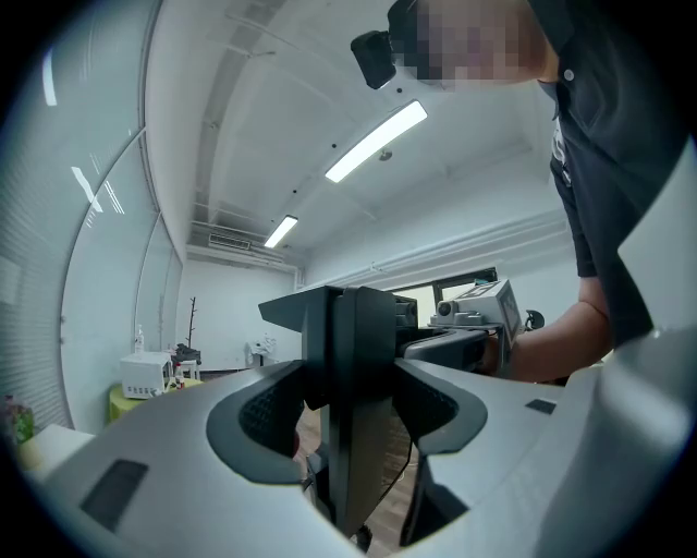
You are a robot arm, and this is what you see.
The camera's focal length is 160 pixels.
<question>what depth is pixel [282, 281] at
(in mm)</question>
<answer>Approximately 4291 millimetres</answer>
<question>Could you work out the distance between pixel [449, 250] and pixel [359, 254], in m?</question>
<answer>Approximately 1.602 metres</answer>
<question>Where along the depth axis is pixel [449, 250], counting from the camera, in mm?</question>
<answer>Approximately 1791 millimetres</answer>
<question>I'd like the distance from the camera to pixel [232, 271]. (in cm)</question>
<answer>Approximately 342.4 centimetres</answer>
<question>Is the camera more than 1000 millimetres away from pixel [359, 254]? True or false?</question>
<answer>True</answer>
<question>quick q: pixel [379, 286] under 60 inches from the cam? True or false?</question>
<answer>False</answer>
